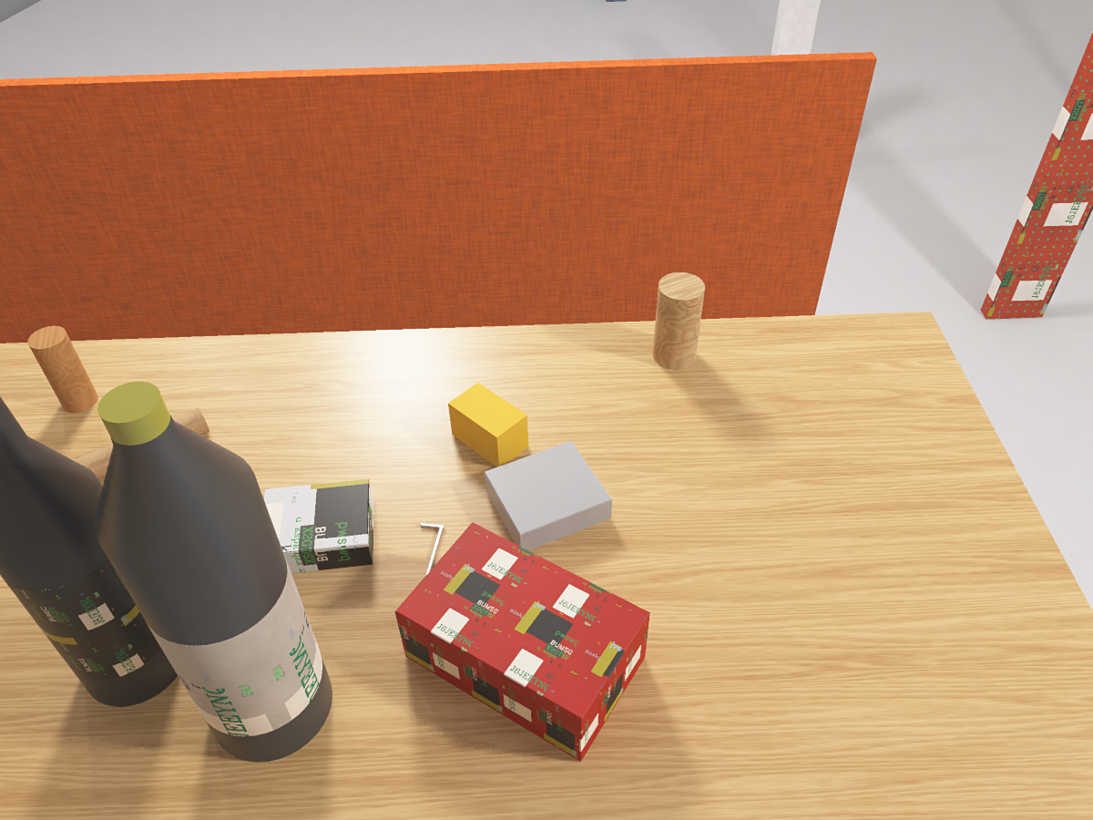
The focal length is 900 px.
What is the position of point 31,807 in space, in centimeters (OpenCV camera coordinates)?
(-35.2, 27.2, 61.7)

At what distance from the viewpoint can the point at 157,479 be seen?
0.462 metres

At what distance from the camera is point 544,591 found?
659mm

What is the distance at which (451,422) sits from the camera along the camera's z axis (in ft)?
2.791

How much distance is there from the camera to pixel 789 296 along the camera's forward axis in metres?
1.399

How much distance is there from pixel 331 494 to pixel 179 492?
0.308 m

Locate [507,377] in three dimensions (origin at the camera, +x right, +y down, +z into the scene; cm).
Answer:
(-3.9, -3.3, 92.0)

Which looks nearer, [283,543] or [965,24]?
[283,543]

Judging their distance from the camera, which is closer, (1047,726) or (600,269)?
(1047,726)

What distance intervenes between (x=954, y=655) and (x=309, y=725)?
0.482m

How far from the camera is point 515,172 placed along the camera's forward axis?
4.047 ft

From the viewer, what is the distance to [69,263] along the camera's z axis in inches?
51.69

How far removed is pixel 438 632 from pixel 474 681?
4.7 centimetres

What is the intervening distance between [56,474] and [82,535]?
4.1 cm

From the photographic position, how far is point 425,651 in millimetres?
665

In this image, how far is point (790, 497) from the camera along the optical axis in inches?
31.52

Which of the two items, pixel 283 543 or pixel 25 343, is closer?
pixel 283 543
